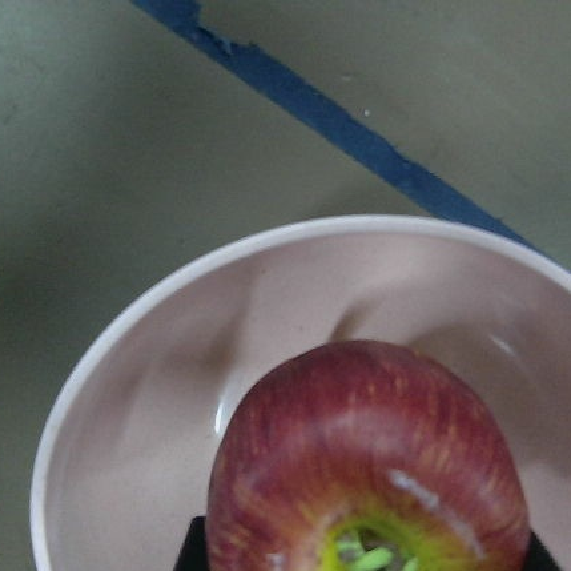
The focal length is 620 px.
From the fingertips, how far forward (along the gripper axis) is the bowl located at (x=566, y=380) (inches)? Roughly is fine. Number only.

1

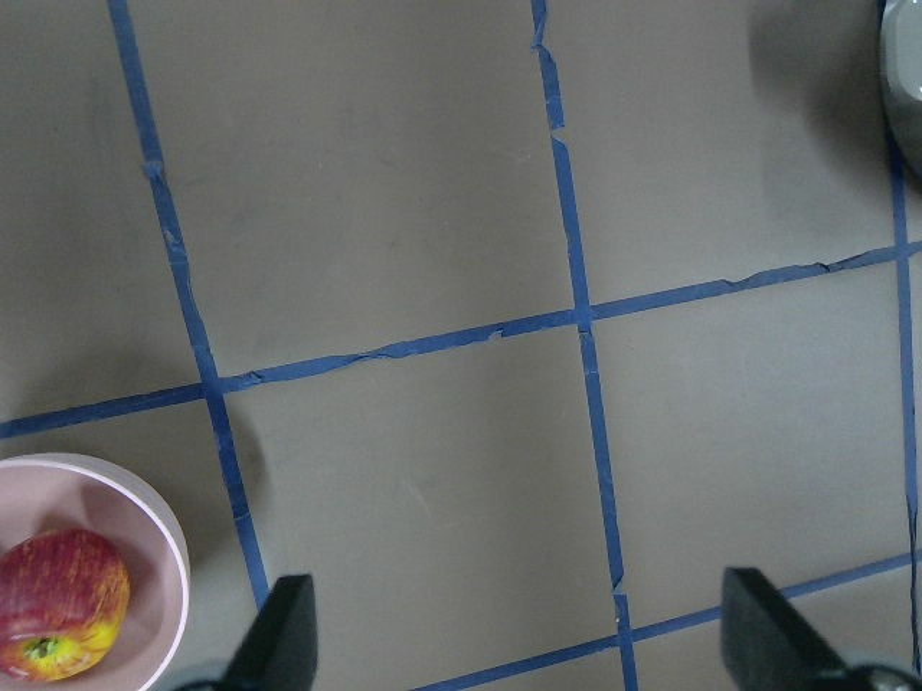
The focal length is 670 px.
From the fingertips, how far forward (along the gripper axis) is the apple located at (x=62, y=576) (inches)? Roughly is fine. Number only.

7

